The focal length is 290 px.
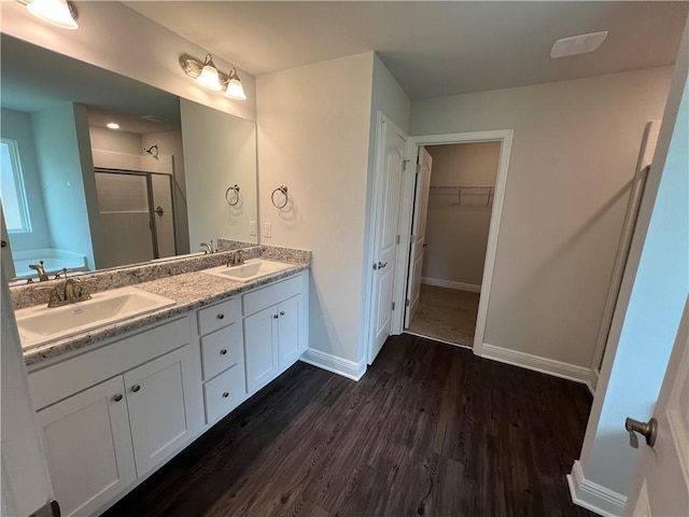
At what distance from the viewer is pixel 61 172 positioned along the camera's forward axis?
150 cm

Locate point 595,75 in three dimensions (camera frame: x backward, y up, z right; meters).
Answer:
(-2.17, 1.35, 1.86)

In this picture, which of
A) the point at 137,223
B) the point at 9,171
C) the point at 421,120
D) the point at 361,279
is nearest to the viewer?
the point at 9,171

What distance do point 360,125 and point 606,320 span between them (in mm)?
2430

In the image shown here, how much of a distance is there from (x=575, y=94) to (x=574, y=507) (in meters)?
2.70

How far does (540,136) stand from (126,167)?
3007 millimetres

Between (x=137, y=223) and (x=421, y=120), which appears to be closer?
(x=137, y=223)

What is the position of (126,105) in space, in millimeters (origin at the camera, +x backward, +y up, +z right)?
(-1713, 895, -1272)

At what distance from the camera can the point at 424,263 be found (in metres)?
5.26

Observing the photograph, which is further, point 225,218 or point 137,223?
point 225,218

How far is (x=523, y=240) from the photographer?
2555 millimetres

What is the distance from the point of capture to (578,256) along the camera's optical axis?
2.40 metres

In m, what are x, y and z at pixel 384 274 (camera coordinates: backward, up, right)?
(-2.73, -0.15, 0.38)

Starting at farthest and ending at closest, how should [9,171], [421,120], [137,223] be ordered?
[421,120] → [137,223] → [9,171]

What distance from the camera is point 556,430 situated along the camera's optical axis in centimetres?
198

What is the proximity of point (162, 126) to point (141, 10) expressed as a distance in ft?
1.93

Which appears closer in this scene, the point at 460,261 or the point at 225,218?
the point at 225,218

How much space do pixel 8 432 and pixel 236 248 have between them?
2.21m

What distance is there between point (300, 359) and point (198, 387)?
1136mm

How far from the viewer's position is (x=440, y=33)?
171 centimetres

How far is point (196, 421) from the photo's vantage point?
167 cm

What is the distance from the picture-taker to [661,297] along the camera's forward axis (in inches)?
47.6

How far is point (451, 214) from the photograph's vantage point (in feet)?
15.9
